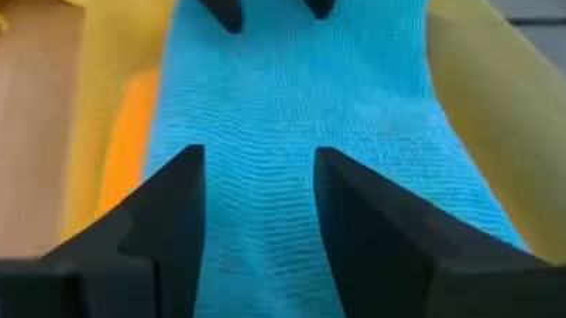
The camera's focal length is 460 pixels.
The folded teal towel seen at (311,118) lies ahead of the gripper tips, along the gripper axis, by 1.7 in.
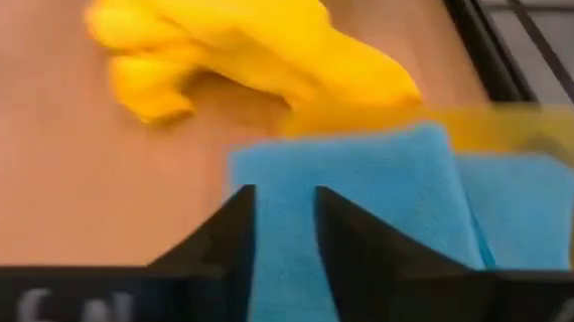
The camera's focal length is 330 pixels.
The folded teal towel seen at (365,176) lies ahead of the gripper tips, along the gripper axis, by 1.6 in.
